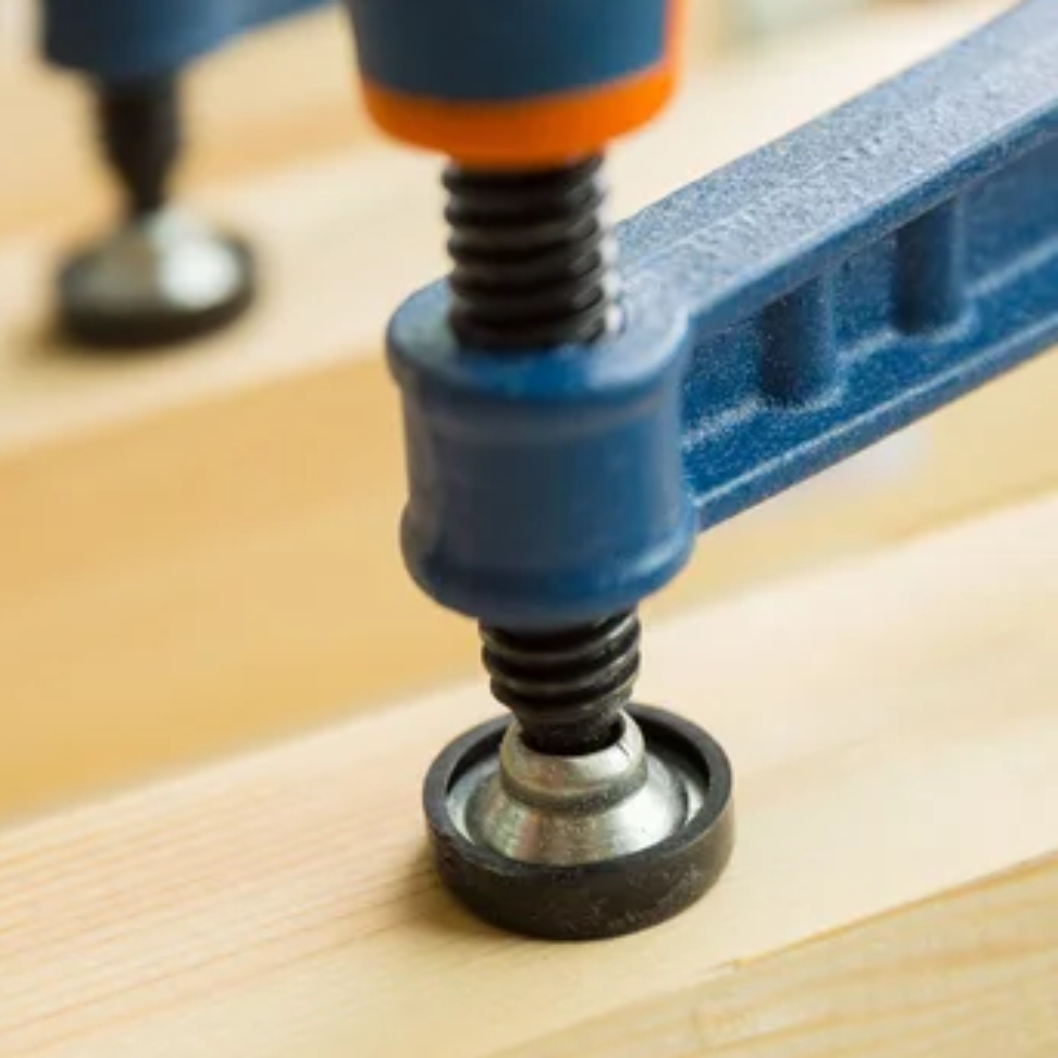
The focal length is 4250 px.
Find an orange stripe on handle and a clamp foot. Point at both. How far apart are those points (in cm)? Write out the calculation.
Orange stripe on handle: pixel (522, 121), depth: about 37.0 cm
Clamp foot: pixel (581, 828), depth: about 42.9 cm
Offset across the image: about 6.7 cm
Depth offset = 42.9 - 37.0 = 5.9 cm
Total distance = sqrt(offset across the image^2 + depth offset^2) = sqrt(6.7^2 + 5.9^2) = 8.9 cm
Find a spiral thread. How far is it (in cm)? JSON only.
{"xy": [544, 306], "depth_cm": 38.8}
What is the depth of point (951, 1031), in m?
0.43
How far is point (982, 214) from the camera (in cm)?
44.8
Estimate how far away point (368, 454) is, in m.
0.59
